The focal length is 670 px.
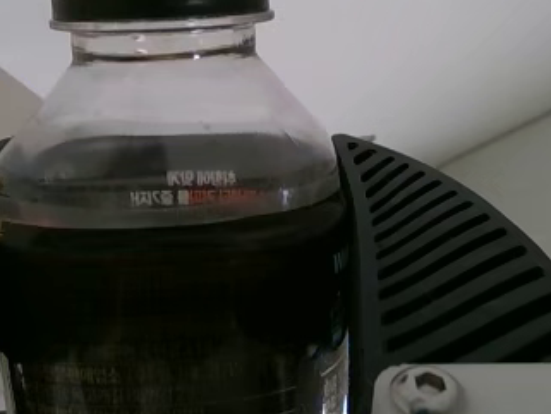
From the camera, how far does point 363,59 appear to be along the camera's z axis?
109.9 centimetres

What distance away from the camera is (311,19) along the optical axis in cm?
94.0

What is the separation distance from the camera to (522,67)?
50.09 inches

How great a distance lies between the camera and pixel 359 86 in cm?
120.9

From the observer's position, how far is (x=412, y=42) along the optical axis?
1.072 meters
